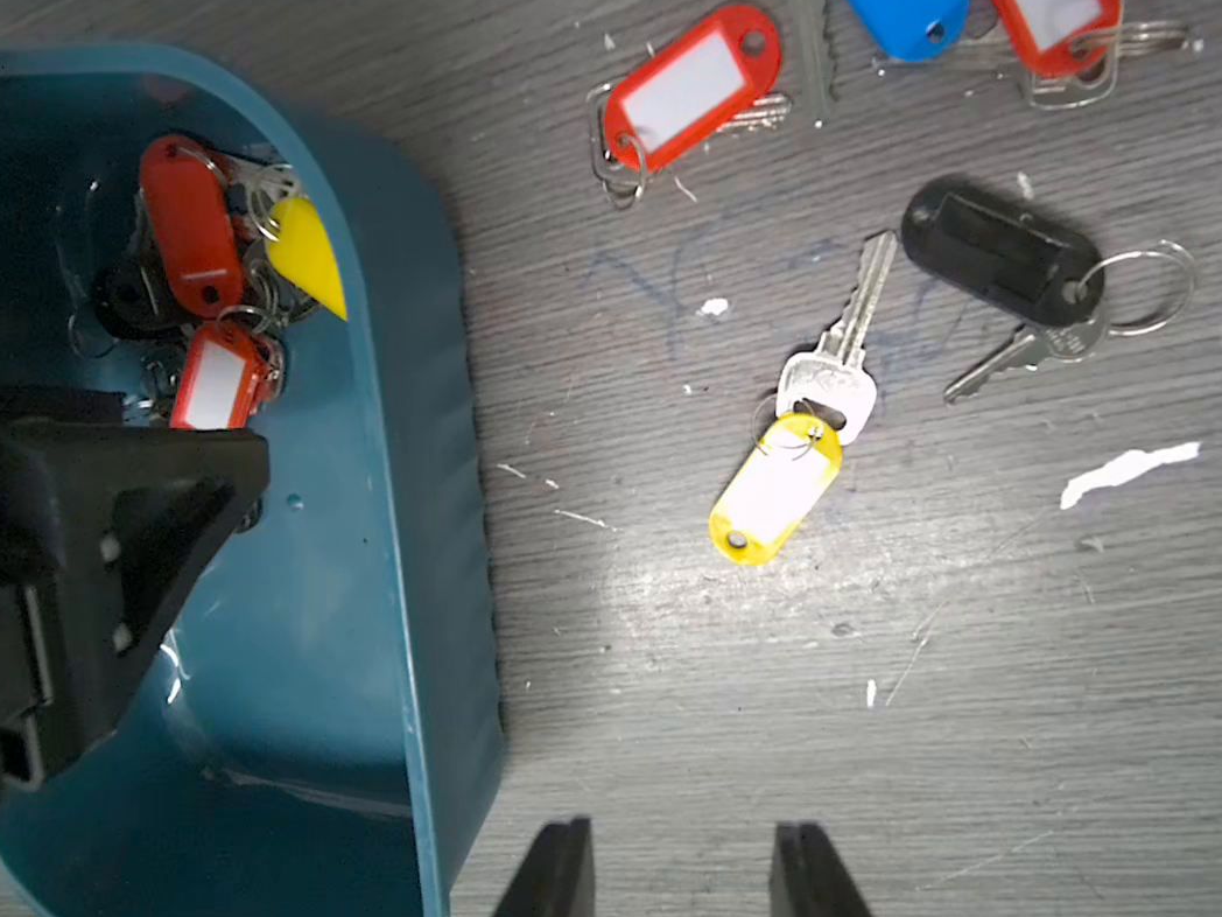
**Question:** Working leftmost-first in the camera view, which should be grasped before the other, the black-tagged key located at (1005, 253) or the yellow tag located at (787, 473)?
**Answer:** the yellow tag

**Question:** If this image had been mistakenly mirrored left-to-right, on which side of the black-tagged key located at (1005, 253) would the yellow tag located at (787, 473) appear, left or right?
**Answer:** right

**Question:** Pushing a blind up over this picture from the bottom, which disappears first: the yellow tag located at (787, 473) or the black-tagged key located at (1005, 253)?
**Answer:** the yellow tag

